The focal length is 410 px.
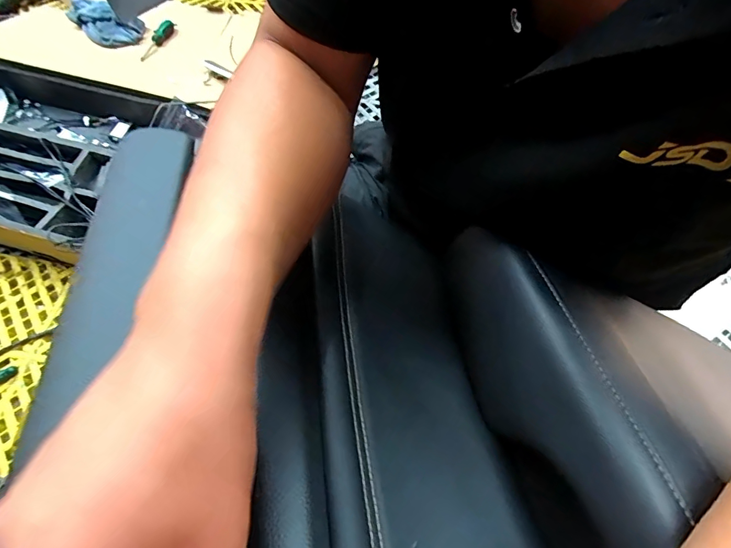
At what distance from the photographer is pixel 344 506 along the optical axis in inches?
9.29

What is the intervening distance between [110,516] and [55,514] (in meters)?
0.018

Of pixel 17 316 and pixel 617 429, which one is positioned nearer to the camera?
pixel 617 429

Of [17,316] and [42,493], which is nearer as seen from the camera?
[42,493]

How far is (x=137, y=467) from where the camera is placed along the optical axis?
0.147 metres

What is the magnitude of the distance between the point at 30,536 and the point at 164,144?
1.067 feet

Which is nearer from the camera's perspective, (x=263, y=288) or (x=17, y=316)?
(x=263, y=288)

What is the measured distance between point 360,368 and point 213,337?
14.1 centimetres

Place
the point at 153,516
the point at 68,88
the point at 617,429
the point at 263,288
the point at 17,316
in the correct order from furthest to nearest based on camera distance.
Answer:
the point at 68,88, the point at 17,316, the point at 617,429, the point at 263,288, the point at 153,516

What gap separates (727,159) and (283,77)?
0.244 m

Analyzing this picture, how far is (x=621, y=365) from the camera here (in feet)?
0.809

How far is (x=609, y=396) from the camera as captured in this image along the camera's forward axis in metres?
0.231

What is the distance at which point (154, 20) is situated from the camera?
125.5 centimetres

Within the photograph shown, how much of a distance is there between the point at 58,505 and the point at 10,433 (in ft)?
2.900

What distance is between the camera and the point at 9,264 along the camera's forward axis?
37.54 inches

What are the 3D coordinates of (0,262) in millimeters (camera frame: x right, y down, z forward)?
(-810, -29, 957)

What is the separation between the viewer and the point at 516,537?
259 mm

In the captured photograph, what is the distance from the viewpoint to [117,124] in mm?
1074

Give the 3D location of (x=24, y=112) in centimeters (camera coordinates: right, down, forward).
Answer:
(-91.1, -43.6, 113.2)

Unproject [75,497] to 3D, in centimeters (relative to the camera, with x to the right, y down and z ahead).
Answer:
(-9.4, 7.3, 14.2)

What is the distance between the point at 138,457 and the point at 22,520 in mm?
38

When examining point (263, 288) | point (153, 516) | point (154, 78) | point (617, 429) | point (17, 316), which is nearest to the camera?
point (153, 516)

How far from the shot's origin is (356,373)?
0.944 ft
